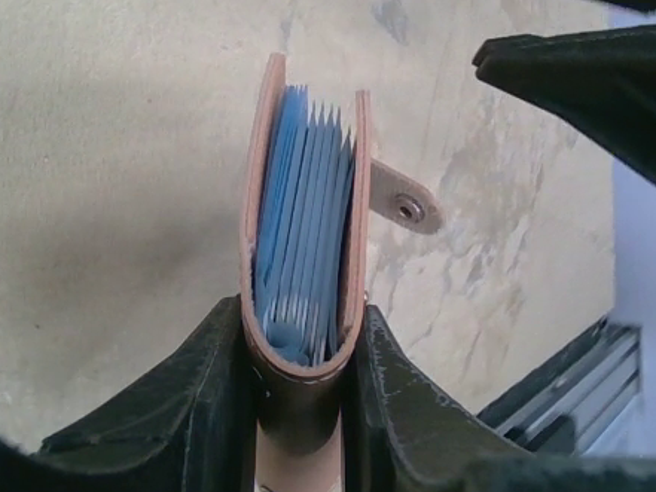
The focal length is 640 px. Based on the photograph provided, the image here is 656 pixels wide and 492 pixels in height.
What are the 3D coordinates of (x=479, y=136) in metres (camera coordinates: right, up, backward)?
(0.099, 0.071, -0.411)

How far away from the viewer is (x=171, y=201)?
0.779ft

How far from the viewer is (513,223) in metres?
0.46

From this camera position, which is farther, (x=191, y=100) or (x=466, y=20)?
(x=466, y=20)

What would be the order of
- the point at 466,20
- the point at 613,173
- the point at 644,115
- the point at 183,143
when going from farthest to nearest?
1. the point at 613,173
2. the point at 466,20
3. the point at 183,143
4. the point at 644,115

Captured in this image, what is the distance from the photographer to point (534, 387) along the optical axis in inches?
19.63

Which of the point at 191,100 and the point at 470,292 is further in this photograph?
the point at 470,292

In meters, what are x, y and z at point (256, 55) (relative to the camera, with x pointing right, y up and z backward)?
(-0.030, 0.079, -0.264)

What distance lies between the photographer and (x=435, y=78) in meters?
0.37

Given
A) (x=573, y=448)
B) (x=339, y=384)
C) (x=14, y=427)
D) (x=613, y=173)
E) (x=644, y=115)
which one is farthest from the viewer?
(x=613, y=173)

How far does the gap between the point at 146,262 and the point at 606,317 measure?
550 millimetres

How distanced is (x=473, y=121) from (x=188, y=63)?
0.721 ft

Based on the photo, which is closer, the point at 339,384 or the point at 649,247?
the point at 339,384

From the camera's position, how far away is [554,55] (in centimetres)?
16.7

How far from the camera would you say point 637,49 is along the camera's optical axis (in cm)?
15.5

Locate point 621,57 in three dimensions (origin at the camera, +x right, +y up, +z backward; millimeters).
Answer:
(74, 48, -158)

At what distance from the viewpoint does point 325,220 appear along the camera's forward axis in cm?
12.3

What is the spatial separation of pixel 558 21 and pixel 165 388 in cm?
49.7

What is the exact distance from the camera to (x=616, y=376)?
0.64 m

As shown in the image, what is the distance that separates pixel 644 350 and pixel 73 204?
0.64 m

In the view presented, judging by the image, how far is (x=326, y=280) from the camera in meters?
0.12

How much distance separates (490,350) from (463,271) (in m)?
0.07

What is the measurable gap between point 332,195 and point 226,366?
0.04 meters
